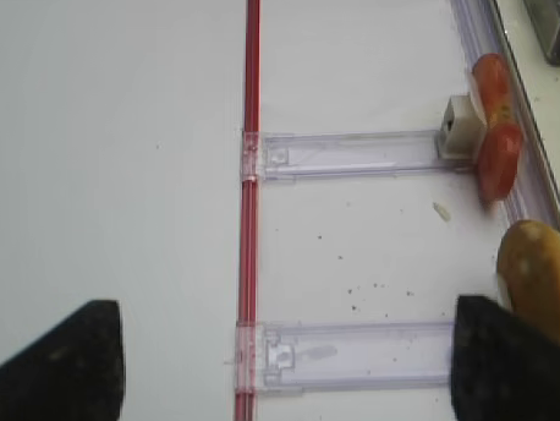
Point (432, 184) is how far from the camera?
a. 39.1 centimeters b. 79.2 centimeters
a
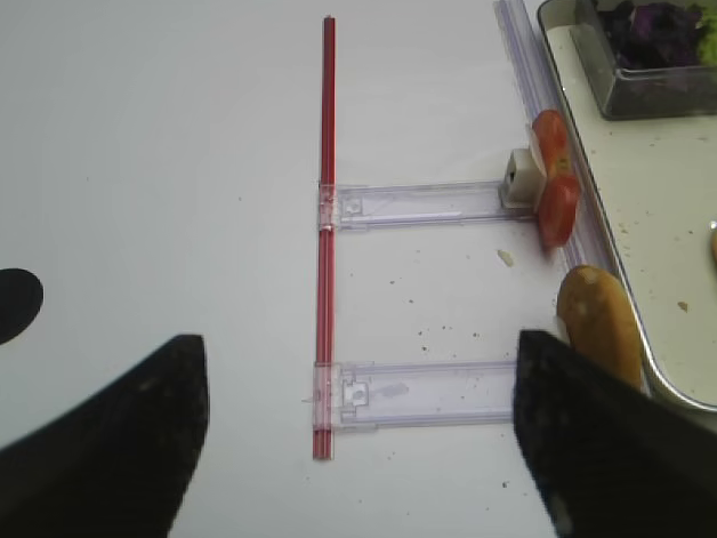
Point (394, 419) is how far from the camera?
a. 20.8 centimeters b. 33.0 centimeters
b
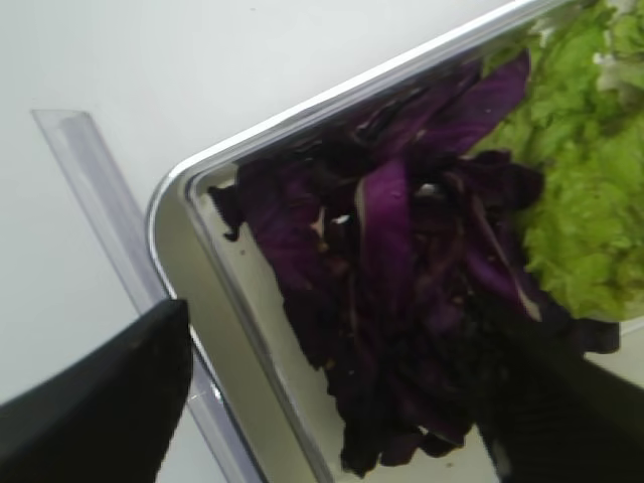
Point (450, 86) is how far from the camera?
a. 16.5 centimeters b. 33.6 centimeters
a
